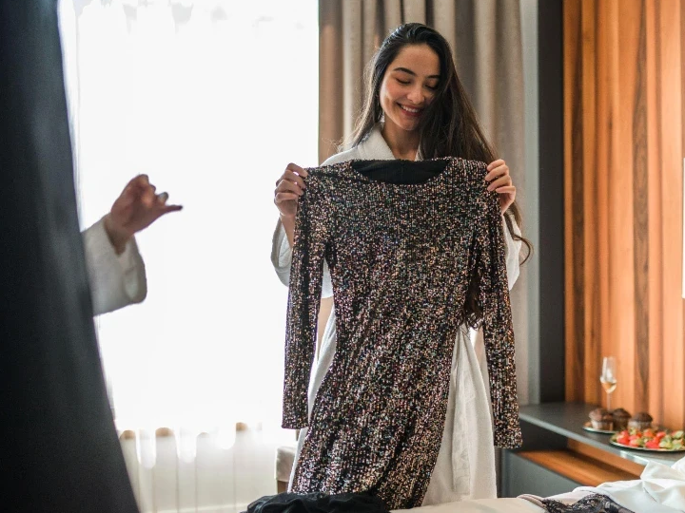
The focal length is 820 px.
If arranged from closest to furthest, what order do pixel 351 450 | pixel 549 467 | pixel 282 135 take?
pixel 351 450, pixel 549 467, pixel 282 135

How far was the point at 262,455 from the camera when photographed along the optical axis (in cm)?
374

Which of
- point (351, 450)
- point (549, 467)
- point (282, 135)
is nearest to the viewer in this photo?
point (351, 450)

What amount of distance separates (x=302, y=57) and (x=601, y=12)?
134cm

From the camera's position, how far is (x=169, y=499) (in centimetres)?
359

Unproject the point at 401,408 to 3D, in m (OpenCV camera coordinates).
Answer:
(0.14, 0.37, 1.96)

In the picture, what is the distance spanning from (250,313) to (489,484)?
1839 millimetres

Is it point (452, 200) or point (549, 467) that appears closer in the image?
point (452, 200)

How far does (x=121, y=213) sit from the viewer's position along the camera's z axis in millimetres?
606

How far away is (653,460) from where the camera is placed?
8.38ft

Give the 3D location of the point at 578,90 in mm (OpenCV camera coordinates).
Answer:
(1069, -751, 3689)

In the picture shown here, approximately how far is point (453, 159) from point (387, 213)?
0.74 ft

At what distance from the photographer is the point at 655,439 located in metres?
2.75

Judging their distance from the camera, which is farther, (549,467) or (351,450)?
(549,467)

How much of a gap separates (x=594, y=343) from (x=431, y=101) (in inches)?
70.2

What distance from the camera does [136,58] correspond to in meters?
3.51

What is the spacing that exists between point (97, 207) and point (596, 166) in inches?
83.9

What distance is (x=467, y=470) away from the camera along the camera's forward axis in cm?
202

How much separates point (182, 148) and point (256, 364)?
1.01 metres

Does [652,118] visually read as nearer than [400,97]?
No

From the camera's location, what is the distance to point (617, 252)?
3423mm

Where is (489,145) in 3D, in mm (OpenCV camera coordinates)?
(422, -318, 2344)

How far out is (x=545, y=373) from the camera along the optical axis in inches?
146
